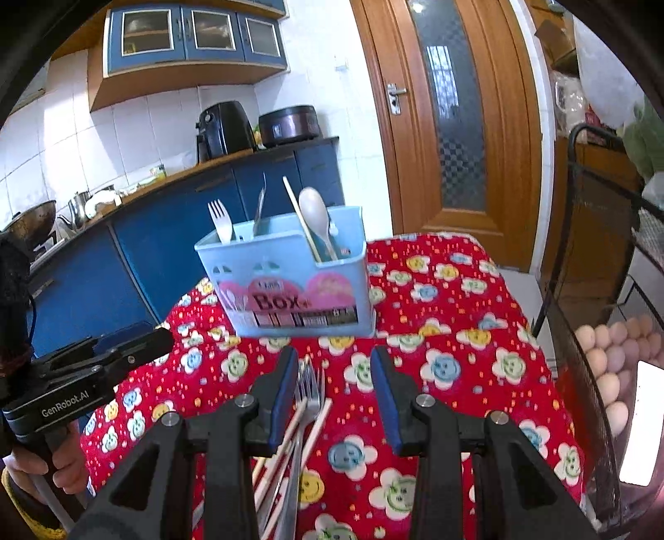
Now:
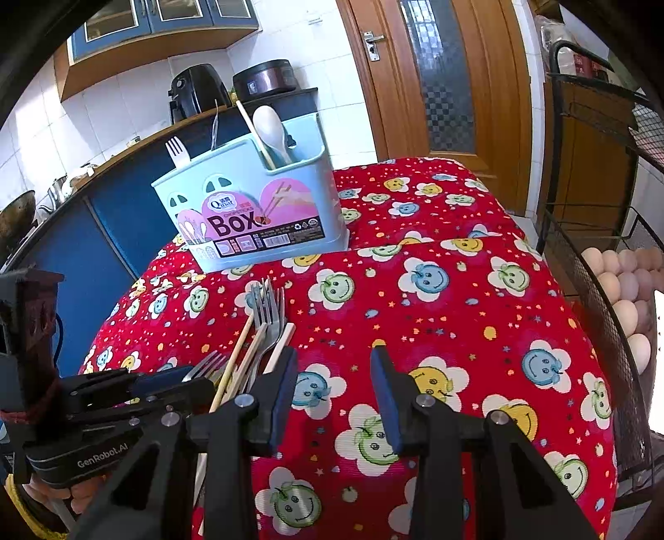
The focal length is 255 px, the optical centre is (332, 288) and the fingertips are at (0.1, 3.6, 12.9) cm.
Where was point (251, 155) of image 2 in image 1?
[303, 249]
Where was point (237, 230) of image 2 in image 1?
[279, 308]
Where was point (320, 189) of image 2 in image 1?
[360, 283]
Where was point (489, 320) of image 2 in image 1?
[489, 405]
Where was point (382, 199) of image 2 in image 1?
[404, 279]
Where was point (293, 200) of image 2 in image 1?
[335, 291]
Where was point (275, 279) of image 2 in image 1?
[313, 357]
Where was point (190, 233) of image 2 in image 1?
[230, 300]
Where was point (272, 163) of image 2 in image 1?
[317, 254]
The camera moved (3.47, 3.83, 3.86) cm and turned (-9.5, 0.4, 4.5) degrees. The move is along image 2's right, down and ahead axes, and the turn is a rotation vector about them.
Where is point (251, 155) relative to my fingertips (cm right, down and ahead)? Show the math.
In image 1: (303, 249)
Lens distortion: too large to triangulate
Depth ≈ 18.3 cm
Right of the camera ≈ -6.8 cm
Down from the camera ≈ -11.0 cm
Offset = (right, down, depth) − fingertips = (-6.8, -11.0, 18.3) − (0.1, 3.6, 12.9) = (-6.9, -14.6, 5.4) cm
If I closed now, would that point be between the fingertips? no
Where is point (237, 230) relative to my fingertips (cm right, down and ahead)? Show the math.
In image 1: (279, 308)
Lens distortion: too large to triangulate
Depth ≈ 23.7 cm
Right of the camera ≈ -9.5 cm
Down from the camera ≈ -5.8 cm
Offset = (right, down, depth) − fingertips = (-9.5, -5.8, 23.7) − (0.1, 3.6, 12.9) = (-9.6, -9.4, 10.8) cm
If I closed now, would that point be between the fingertips? no
